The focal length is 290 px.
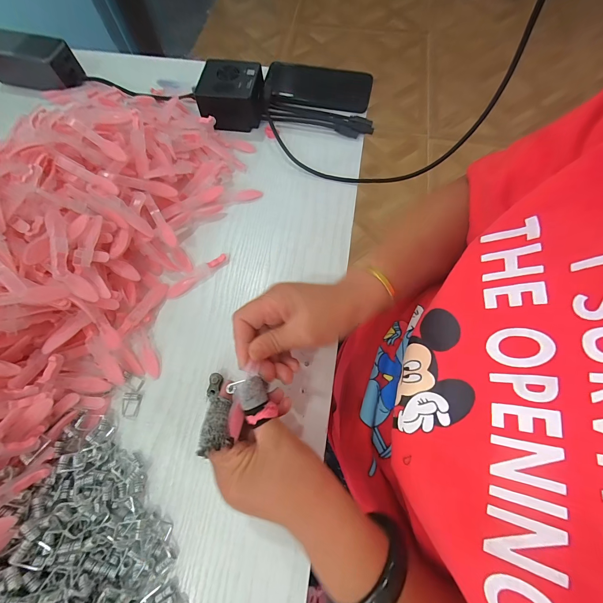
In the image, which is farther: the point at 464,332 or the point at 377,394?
the point at 377,394

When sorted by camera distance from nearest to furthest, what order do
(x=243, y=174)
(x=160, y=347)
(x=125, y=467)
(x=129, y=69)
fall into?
1. (x=125, y=467)
2. (x=160, y=347)
3. (x=243, y=174)
4. (x=129, y=69)

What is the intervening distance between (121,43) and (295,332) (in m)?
1.59

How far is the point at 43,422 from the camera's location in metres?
0.25

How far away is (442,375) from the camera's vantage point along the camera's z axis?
22.2 cm

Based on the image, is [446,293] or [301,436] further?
[301,436]

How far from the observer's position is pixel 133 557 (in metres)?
0.24

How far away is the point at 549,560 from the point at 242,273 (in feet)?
1.02

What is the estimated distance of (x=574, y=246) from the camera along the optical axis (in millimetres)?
173

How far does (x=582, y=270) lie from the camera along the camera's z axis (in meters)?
0.17

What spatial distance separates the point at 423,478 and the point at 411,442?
2.6 centimetres

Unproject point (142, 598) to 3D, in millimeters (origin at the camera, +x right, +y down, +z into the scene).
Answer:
(-122, 228, 224)

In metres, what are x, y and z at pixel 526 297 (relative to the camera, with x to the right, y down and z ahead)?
(0.148, -0.002, 0.192)

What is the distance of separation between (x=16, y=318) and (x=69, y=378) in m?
0.07

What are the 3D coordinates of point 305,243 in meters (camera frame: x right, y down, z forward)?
(0.004, -0.069, 0.346)

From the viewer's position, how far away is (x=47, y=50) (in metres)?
0.40

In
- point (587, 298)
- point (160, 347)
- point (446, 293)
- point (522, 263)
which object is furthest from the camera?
point (160, 347)

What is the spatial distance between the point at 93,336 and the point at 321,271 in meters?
0.24

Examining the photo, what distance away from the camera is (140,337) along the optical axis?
0.30 m

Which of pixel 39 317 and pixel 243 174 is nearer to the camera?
pixel 39 317

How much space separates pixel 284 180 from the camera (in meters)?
0.38

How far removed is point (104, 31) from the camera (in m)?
1.18

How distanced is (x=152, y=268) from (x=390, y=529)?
13.34 inches
